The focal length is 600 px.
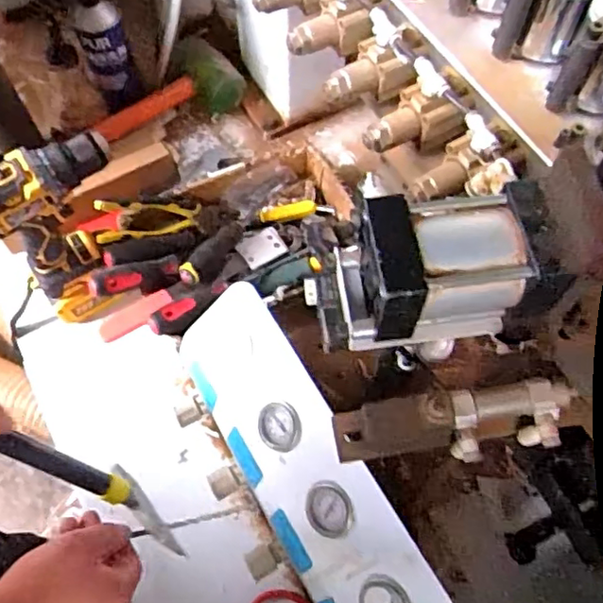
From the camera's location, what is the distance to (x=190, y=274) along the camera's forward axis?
70.4 centimetres

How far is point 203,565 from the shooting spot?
2.156 feet

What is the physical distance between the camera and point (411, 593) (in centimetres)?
49.4

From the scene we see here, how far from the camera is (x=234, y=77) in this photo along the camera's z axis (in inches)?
34.47

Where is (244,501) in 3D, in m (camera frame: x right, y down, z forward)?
(-0.065, 0.227, 0.679)

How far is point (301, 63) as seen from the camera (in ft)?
2.799

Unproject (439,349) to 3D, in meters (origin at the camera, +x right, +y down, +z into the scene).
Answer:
(0.102, 0.036, 0.445)

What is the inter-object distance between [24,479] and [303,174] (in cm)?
90.9

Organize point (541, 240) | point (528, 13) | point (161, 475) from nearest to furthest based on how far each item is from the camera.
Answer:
point (541, 240)
point (528, 13)
point (161, 475)

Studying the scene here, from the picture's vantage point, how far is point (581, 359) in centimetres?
42.1

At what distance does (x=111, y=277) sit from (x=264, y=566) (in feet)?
1.179

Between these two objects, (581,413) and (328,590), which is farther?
(328,590)

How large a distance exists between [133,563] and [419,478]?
35.0 centimetres

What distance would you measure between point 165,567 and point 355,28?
602 millimetres

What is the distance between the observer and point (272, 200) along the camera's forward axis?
0.821 metres

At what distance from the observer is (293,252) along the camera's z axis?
771mm

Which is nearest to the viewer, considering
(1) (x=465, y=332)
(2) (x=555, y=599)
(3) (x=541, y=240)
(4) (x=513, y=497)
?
(3) (x=541, y=240)

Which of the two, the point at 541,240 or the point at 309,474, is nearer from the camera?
the point at 541,240

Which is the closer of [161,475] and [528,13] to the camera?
[528,13]

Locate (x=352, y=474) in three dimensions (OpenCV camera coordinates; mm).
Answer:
(45, 154, 532)

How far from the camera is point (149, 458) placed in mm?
802

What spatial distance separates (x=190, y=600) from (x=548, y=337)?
46.7 cm

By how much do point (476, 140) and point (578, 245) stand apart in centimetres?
16.5
